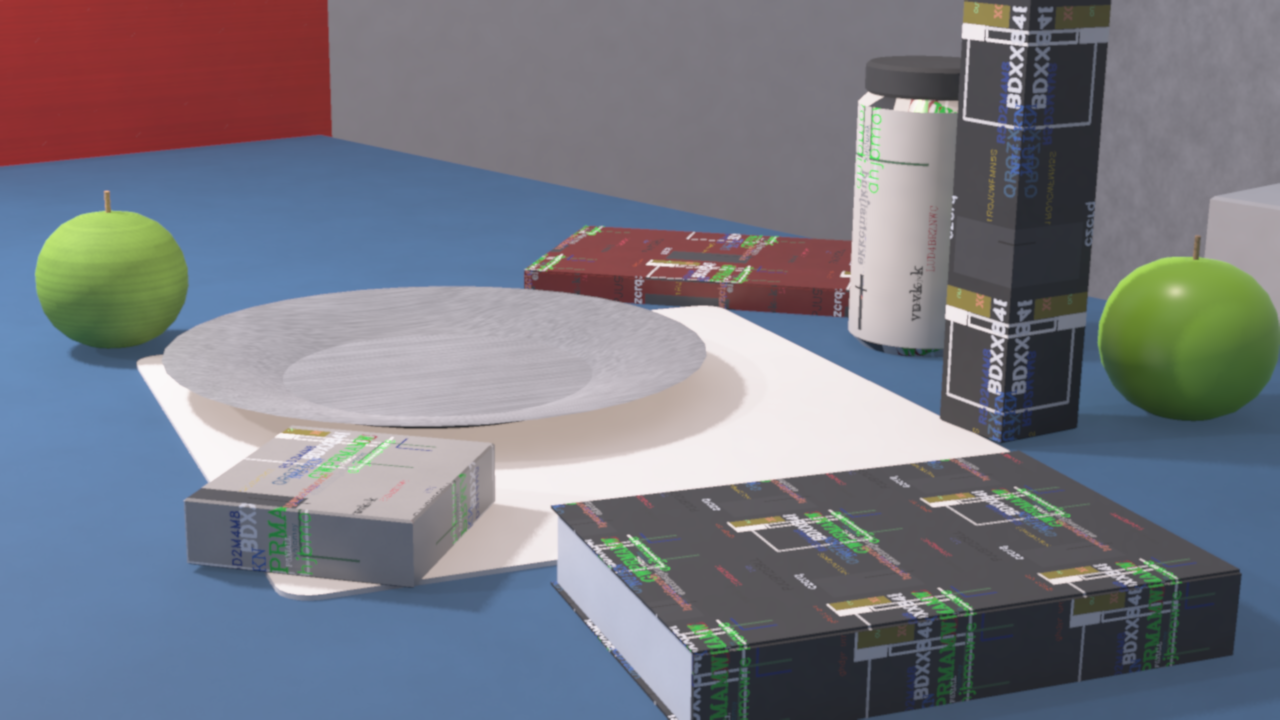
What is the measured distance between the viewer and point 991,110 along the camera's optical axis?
713mm

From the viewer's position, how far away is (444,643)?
544 mm

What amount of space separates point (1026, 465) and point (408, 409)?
0.874 ft

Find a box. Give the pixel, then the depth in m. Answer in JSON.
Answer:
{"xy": [342, 506], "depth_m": 0.585}

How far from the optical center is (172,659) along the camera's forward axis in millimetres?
530

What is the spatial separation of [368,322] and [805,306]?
232mm

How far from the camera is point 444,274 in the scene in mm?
1037

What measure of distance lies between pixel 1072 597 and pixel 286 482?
0.857 ft

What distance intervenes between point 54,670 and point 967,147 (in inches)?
15.99

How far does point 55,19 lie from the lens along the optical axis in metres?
1.391

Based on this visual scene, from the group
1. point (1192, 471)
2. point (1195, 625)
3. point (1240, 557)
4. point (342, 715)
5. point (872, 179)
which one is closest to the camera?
point (342, 715)

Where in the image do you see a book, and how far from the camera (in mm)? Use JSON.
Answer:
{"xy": [885, 589], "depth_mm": 517}

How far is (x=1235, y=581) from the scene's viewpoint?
53.5 cm

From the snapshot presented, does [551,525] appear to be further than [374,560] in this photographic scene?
Yes

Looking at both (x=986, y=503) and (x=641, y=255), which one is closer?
(x=986, y=503)

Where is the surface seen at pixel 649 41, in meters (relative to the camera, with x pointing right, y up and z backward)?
(0.021, 0.700, -3.954)

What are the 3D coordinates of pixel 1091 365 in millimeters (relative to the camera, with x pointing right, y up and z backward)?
(216, -3, -862)

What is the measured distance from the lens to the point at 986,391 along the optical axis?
0.737m

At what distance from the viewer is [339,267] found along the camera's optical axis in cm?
105.2
